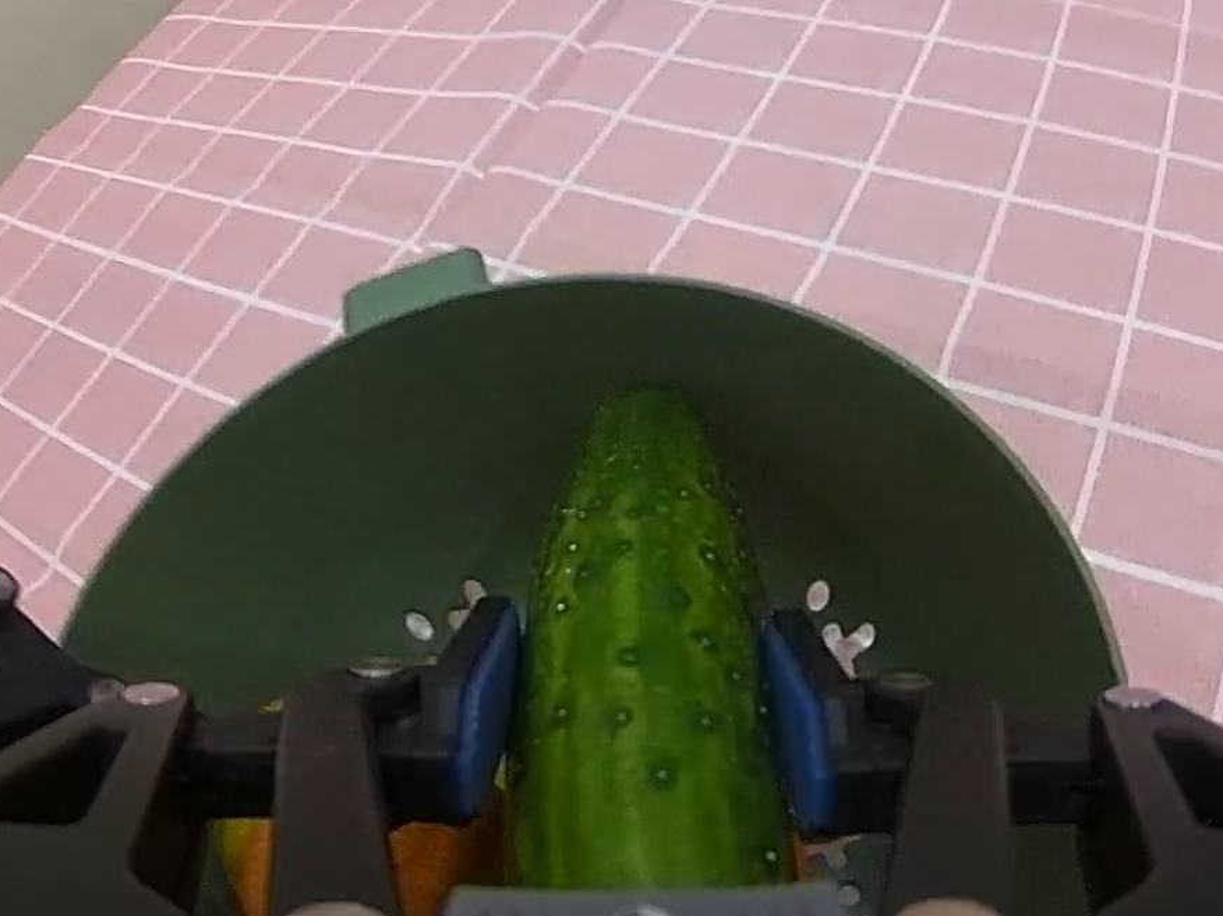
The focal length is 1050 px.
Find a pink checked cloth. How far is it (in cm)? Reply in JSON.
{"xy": [1027, 49], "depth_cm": 35.5}
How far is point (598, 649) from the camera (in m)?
0.13
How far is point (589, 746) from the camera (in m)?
0.11
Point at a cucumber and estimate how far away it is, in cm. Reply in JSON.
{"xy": [640, 780], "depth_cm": 10.5}
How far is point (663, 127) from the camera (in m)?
0.36
